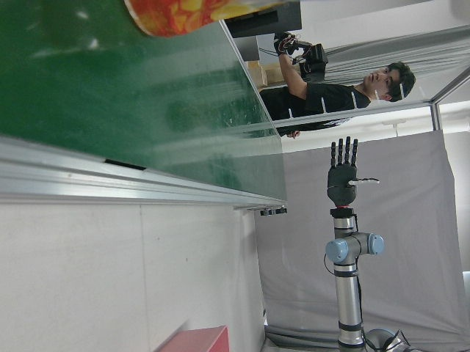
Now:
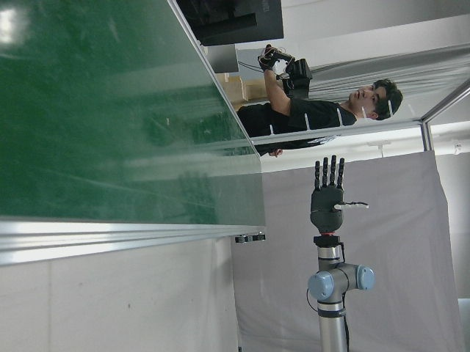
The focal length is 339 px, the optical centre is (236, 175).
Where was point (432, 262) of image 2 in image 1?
[437, 231]
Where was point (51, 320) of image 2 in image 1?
[144, 262]
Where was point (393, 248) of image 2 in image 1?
[402, 220]
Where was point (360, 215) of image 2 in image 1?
[372, 190]
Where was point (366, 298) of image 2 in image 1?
[377, 264]
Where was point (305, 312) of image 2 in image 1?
[322, 277]
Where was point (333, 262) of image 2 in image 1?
[348, 232]
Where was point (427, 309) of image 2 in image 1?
[432, 273]
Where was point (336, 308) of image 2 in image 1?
[350, 269]
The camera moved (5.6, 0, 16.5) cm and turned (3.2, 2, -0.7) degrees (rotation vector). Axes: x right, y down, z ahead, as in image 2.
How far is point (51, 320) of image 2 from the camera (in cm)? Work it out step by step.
Same point in image 1: (144, 262)
Lens distortion: small
Corrected for the turn = (144, 262) rotated by (-3.2, -2, 0.7) degrees = (128, 282)
Shift in x = 128 - 51 = 77 px
Pixels from centre = 128 - 236 = -108 px
Depth = (focal length × move right - pixels from centre × move ahead) / shift = (339 × 5.6 - (-108) × 16.5) / 77 = (1898.4 - (-1782)) / 77 = 3680.4 / 77 = 47.8 cm
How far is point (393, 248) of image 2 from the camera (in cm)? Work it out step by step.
Same point in image 1: (402, 220)
Lens distortion: small
Corrected for the turn = (402, 220) rotated by (-3.2, -2, 0.7) degrees = (388, 240)
Shift in y = 240 - 248 = -8 px, too small to triangulate
Depth by eye ≈ 138.4 cm
